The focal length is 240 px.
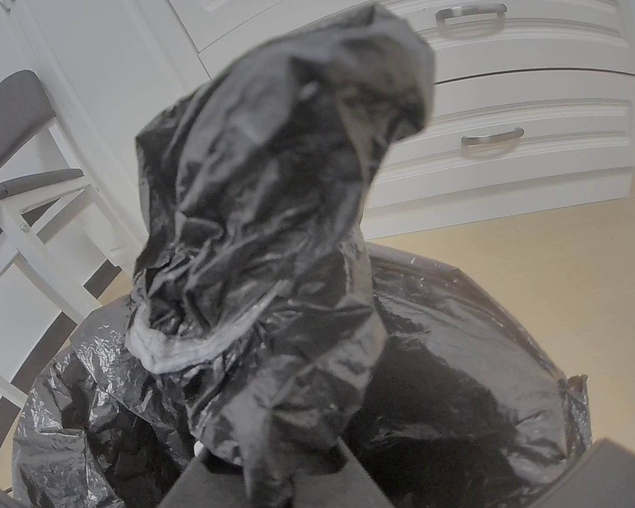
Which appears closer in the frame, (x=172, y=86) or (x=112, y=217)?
(x=172, y=86)

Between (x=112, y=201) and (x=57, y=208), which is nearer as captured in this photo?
(x=57, y=208)

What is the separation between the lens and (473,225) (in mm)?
439

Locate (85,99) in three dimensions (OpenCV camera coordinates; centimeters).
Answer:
(-50.1, -36.4, 31.9)

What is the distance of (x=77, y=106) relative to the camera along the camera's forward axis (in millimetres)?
328

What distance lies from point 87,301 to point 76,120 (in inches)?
19.29

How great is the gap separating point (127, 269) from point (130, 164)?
0.529 m

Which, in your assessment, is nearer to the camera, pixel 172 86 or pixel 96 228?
pixel 172 86

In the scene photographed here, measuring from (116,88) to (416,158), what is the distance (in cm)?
58.9

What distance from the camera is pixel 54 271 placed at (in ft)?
0.659

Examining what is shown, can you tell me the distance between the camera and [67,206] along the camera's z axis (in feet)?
1.301

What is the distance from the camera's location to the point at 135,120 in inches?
14.36

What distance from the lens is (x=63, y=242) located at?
2.208ft

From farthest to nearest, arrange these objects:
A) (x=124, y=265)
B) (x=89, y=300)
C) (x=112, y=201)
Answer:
1. (x=124, y=265)
2. (x=112, y=201)
3. (x=89, y=300)

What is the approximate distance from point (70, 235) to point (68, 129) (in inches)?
24.53

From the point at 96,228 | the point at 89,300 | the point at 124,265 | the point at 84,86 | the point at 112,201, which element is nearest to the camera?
the point at 89,300

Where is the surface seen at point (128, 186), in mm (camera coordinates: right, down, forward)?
(-479, -181, 484)

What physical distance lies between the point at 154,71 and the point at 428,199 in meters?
0.550

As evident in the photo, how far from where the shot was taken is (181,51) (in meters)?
0.281

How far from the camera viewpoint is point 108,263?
874mm

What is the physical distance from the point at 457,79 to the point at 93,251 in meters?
1.372

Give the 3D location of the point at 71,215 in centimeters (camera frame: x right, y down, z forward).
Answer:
(-62.8, -10.6, 41.3)

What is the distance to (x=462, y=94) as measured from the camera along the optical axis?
29.6 cm
